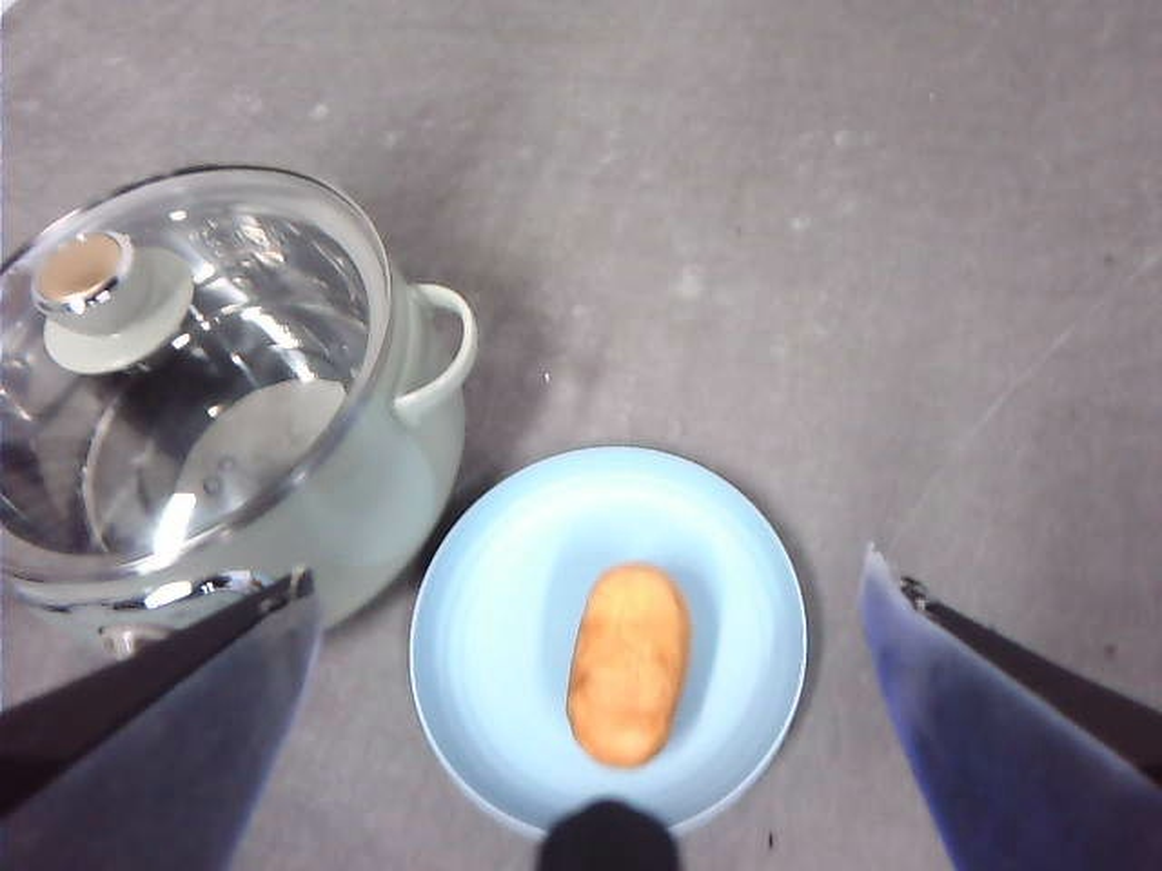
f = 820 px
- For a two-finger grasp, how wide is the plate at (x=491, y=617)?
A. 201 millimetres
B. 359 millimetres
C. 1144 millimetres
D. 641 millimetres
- A
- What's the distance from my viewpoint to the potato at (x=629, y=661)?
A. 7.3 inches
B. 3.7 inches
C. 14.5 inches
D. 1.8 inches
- C
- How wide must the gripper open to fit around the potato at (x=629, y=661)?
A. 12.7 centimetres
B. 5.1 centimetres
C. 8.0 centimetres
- B
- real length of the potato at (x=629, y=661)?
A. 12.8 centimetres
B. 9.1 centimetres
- B
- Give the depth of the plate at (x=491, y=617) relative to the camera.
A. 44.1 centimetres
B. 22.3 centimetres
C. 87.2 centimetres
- A
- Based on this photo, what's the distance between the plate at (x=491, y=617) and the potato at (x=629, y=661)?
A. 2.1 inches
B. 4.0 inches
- B
